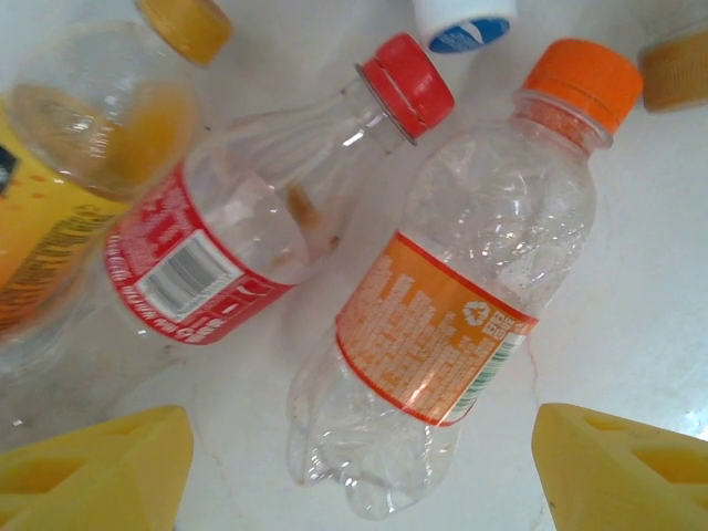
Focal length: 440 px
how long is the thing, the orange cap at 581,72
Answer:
It's about 2.8 cm long.
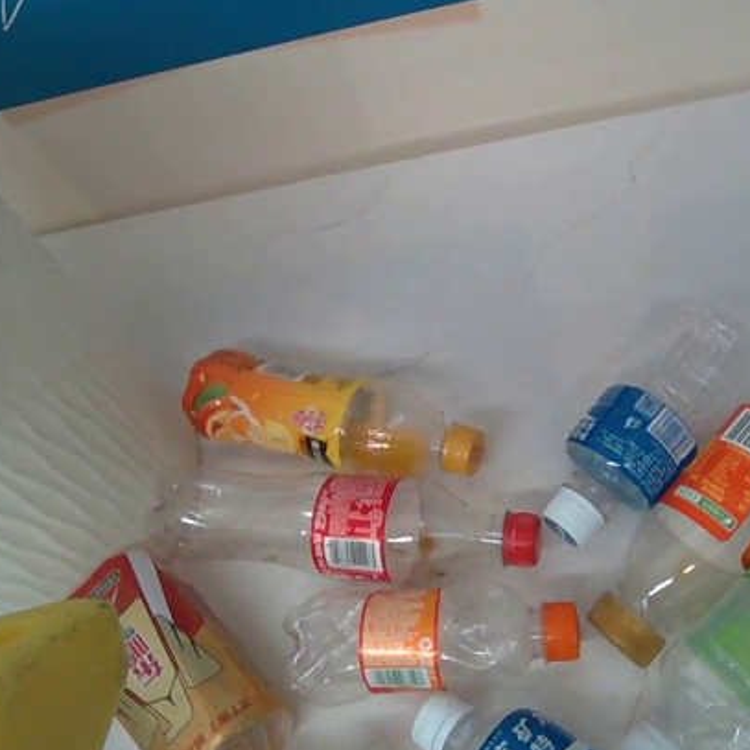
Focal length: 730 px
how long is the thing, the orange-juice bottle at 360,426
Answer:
It's about 20.3 cm long.
